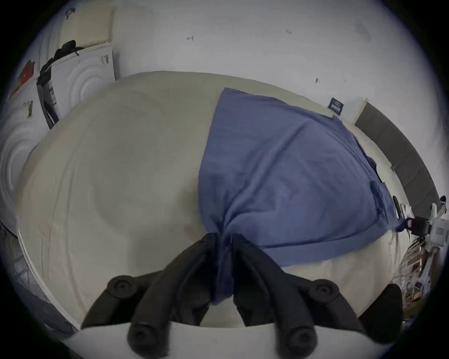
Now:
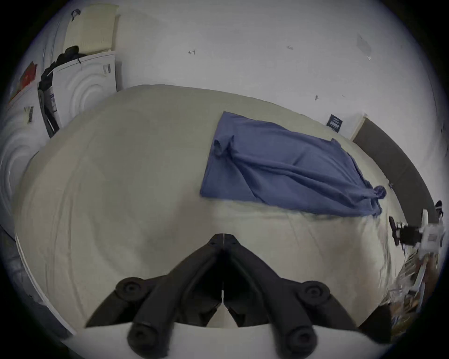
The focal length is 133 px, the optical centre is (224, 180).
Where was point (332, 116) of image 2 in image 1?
[333, 99]
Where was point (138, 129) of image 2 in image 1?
[140, 105]
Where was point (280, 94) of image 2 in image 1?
[280, 76]
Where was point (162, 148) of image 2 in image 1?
[166, 117]
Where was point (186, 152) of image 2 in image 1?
[189, 119]
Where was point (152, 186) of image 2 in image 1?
[156, 147]
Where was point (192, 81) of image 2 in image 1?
[191, 66]
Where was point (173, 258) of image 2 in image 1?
[176, 213]
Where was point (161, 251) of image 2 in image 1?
[163, 206]
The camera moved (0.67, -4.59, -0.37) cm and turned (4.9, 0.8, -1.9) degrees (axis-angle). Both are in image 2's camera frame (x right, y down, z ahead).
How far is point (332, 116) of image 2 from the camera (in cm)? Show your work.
Match in image 1: (333, 99)
Lens distortion: too large to triangulate
Depth ~ 82.6 cm
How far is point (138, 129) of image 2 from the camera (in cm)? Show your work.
Match in image 1: (140, 105)
Lens distortion: too large to triangulate
Depth ~ 27.6 cm
